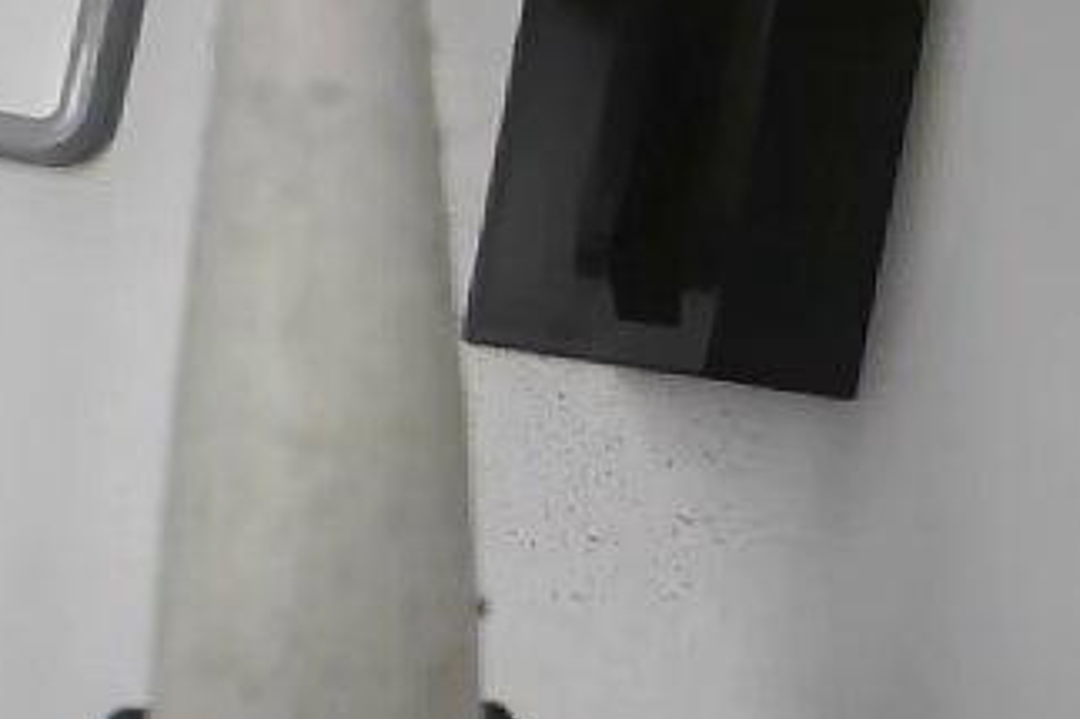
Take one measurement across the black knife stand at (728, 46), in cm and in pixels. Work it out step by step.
True size ~ 7.8 cm
Opposite edges: (524, 9), (919, 82)
Apparent size = sqrt((919 - 524)**2 + (82 - 9)**2) = 402 px
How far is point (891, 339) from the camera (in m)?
0.321
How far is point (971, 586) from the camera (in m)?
0.316
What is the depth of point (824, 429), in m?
0.322
